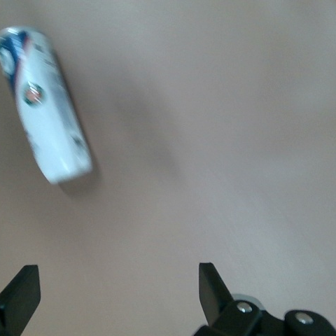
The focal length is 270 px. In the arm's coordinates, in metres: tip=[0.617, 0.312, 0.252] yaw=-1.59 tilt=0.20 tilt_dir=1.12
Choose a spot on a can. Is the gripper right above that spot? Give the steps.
Can: pixel (45, 105)
Where the gripper would land: (158, 202)
Error right in the image ~ -0.140 m
Error up in the image ~ 0.137 m
Image right, in the arm's axes = (cos(yaw), sin(yaw)) = (cos(-1.59), sin(-1.59)) = (-0.019, -1.000)
Image up, in the arm's axes = (-sin(yaw), cos(yaw)) = (1.000, -0.019)
Move = error right * image right + error up * image up = -0.140 * (-0.019, -1.000) + 0.137 * (1.000, -0.019) = (0.140, 0.137) m
Target = tip + move = (0.617, 0.312) + (0.140, 0.137) = (0.757, 0.449) m
Distance to move = sqrt(0.140**2 + 0.137**2) = 0.196 m
Lined up (within 0.02 m)? 0.196 >= 0.02, so no
